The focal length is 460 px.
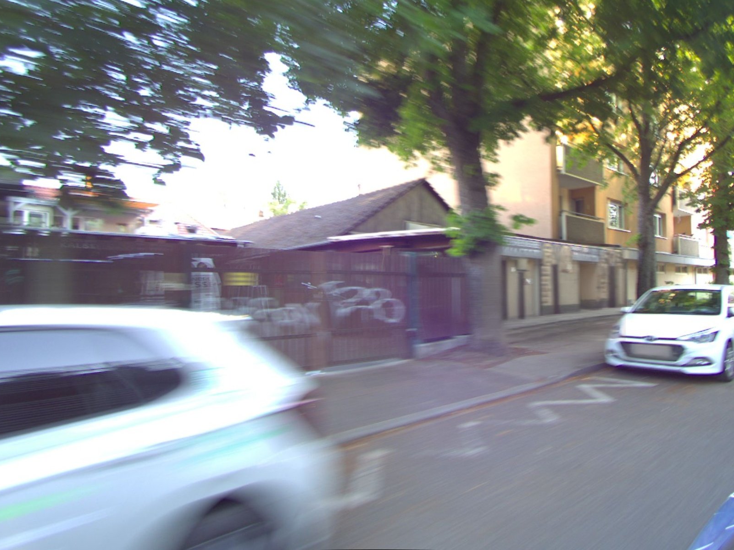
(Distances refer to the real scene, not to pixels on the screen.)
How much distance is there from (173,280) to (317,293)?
226 cm

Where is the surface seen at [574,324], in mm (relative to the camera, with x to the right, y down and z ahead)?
(5876, 1360, 12760)

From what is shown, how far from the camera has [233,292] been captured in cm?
664

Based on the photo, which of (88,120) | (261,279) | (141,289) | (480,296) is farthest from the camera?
(480,296)

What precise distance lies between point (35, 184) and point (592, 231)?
18834mm

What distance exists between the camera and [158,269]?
5999mm

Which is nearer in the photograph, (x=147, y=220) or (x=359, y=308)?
(x=359, y=308)

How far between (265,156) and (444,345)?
553 centimetres

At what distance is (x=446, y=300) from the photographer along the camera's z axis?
9.47 meters

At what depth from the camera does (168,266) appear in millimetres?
6066

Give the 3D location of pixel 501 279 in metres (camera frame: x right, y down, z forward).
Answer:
(2.70, 0.09, 9.03)

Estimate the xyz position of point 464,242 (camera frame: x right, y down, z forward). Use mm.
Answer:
(1942, -616, 8984)

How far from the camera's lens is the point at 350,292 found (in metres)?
7.88

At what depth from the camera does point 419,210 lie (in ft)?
56.3

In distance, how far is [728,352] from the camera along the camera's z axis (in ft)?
21.9

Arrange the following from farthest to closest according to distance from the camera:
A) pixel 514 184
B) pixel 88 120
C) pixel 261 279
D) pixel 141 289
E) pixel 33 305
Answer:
pixel 514 184
pixel 261 279
pixel 141 289
pixel 88 120
pixel 33 305

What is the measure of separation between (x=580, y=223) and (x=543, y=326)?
27.3 feet

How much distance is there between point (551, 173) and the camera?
1773cm

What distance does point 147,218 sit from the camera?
31308mm

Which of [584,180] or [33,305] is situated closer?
[33,305]

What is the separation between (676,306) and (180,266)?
904cm

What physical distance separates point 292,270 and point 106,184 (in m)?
3.00

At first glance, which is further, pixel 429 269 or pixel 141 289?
pixel 429 269
